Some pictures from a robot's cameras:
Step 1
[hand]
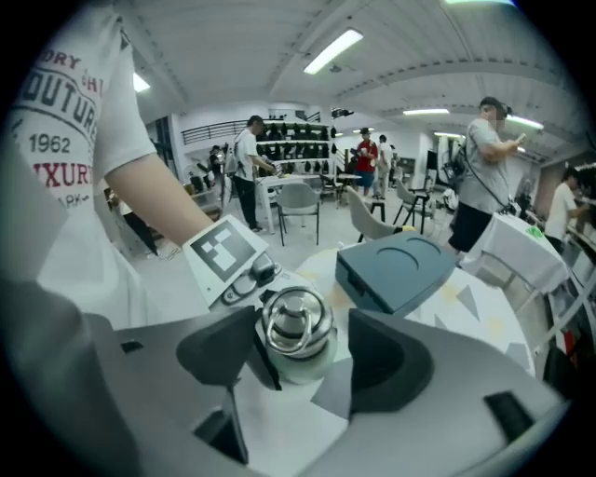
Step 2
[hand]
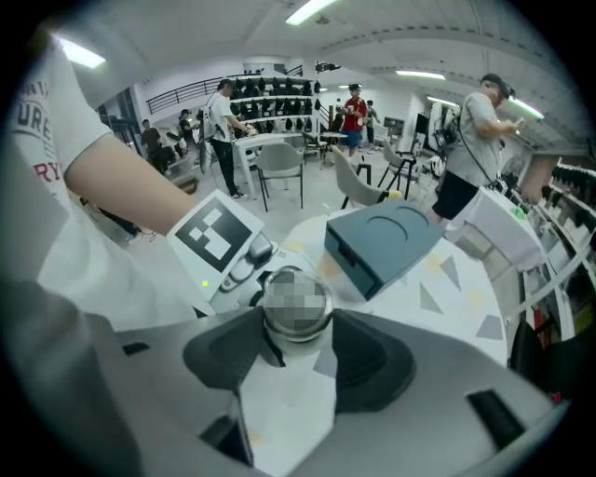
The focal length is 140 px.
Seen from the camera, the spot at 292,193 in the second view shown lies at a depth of 2.02 m.
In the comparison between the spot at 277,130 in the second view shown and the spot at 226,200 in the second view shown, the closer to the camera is the spot at 226,200 in the second view shown.
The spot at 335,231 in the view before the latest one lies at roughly 2.10 m from the camera.
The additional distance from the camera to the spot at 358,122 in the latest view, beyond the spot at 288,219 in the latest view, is 0.53 m.
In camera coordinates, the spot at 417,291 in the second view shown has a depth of 0.22 m.
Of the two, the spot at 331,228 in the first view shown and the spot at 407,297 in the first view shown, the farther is the spot at 331,228 in the first view shown.
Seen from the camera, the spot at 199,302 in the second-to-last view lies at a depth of 1.09 m.
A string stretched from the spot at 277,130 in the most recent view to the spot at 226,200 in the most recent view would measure 3.36 m.
